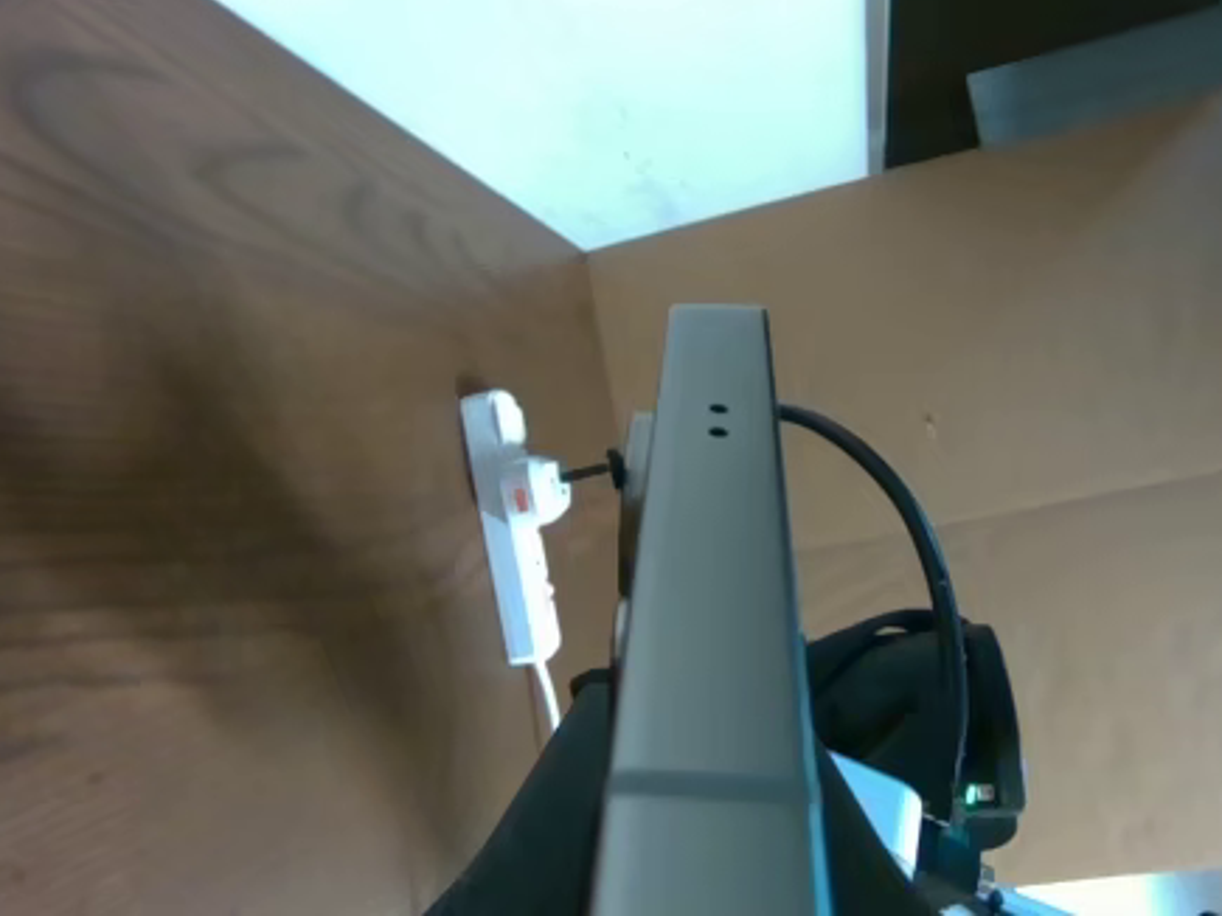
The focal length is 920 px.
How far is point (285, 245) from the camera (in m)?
0.512
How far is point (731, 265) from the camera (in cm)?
107.4
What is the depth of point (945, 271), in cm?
101.2
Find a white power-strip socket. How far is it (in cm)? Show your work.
Pixel: (521, 490)
Edges: (502, 391), (553, 650)
Apparent size = √((553 - 502)² + (650 - 391)²) = 264 px
Physical size ≈ 20.2 cm
Distance = focal length · physical size / apparent size = 920 · 20.2 / 264 = 70.4 cm
